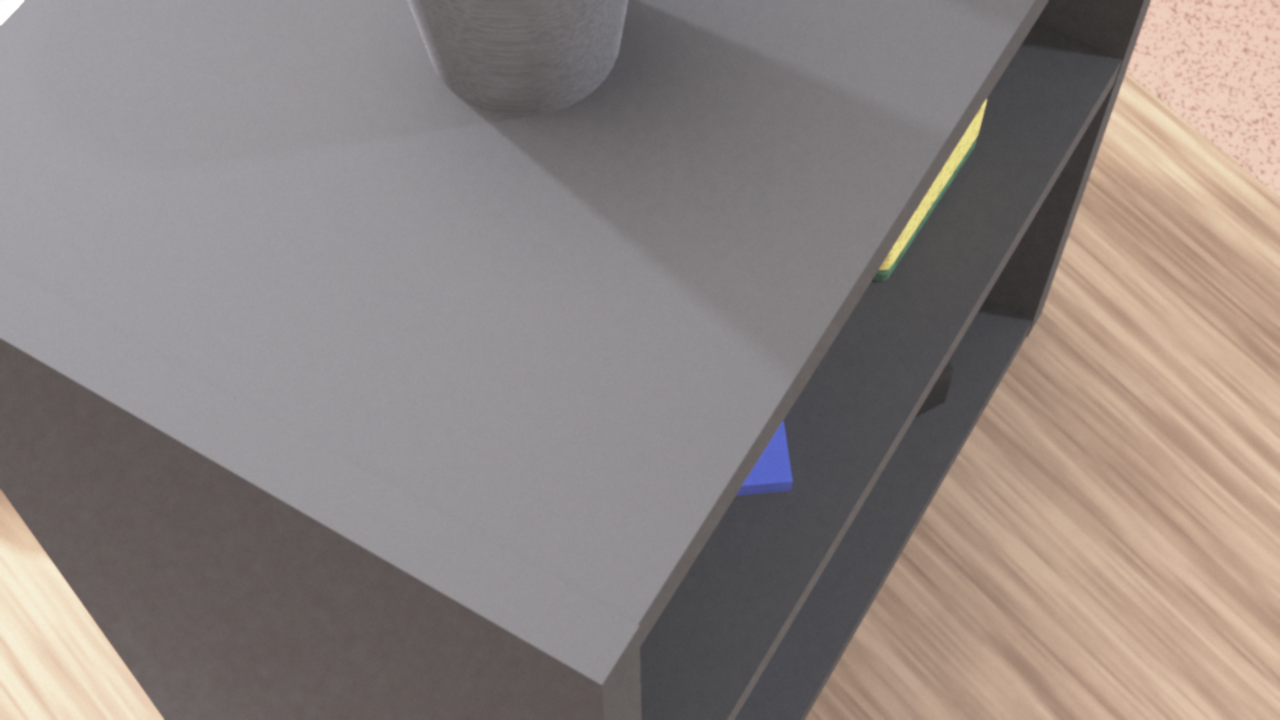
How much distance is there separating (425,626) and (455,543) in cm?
3.2

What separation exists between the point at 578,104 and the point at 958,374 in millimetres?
425

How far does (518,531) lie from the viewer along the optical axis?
0.400 metres

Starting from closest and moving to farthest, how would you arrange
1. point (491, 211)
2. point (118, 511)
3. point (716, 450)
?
1. point (716, 450)
2. point (491, 211)
3. point (118, 511)

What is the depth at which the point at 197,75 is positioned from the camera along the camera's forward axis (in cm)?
45.6

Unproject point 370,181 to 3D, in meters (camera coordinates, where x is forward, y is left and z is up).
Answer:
(0.441, 0.062, 0.041)

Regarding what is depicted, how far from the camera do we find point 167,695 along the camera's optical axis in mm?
690

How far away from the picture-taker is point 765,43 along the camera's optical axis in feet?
1.508

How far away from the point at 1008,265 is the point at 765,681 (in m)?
0.209

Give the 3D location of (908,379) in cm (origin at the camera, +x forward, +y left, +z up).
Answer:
(62.9, -8.7, -0.6)

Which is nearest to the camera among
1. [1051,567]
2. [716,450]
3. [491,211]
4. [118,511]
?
[716,450]

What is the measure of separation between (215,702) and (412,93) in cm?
27.6

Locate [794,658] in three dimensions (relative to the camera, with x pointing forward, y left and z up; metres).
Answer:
(0.781, -0.062, -0.121)

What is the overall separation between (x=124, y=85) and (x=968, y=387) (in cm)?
47.3

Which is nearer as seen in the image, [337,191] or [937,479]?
[337,191]

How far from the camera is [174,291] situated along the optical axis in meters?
0.428

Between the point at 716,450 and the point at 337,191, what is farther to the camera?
the point at 337,191

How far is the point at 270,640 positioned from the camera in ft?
1.705

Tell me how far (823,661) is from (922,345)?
0.635 feet

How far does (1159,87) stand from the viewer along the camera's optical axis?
6.739 ft

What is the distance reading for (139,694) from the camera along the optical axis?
0.791 metres

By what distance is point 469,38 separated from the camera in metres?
0.420
